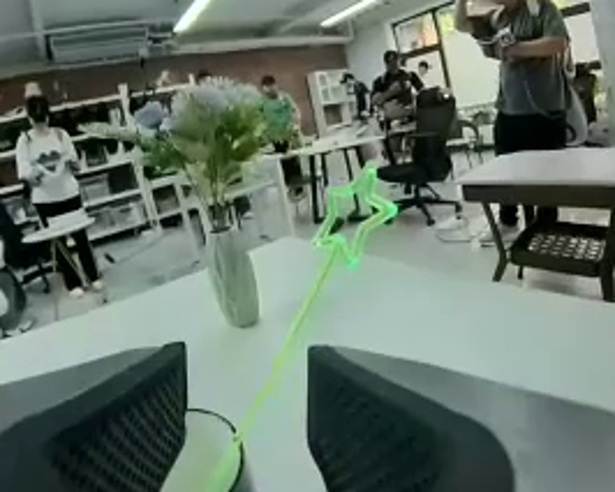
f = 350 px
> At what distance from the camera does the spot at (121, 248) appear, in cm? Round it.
415 cm.
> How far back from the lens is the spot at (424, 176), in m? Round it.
3.05 m.
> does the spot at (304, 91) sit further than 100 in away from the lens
Yes.
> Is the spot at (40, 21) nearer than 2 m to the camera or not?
No.
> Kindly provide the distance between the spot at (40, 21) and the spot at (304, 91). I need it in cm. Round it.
394 cm.
